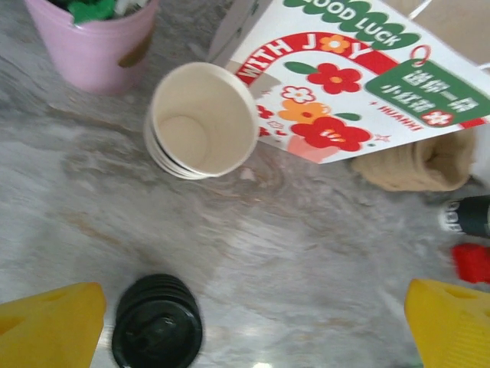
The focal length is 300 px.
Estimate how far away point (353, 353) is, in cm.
47.2
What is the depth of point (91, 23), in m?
0.21
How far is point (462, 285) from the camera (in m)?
0.58
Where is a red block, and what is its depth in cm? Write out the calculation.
Position in the image: (472, 257)
Endpoints: (470, 243), (470, 281)
Span in the image = 281 − 243 = 38 px
Physical span ≈ 7.1 cm
Depth = focal length × physical span ÷ span in the image = 300 × 7.1 ÷ 38 = 56.1 cm
